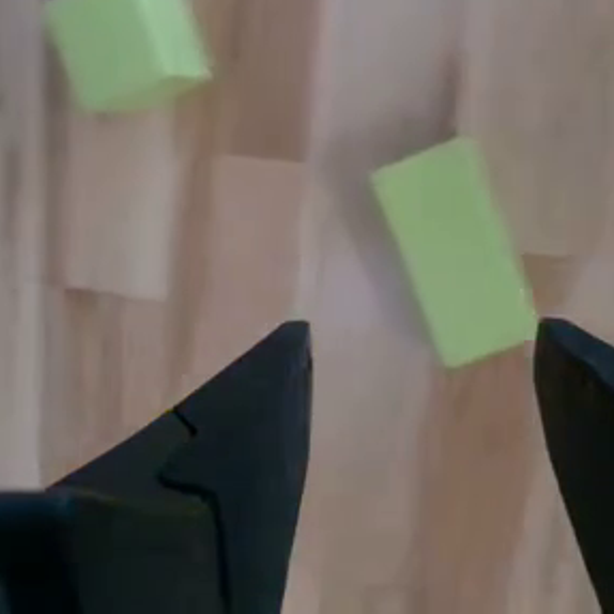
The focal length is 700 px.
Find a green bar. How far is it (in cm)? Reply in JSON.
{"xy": [454, 251], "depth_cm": 19.5}
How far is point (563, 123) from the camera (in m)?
0.198
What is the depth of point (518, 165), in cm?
20.2
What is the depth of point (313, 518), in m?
0.230
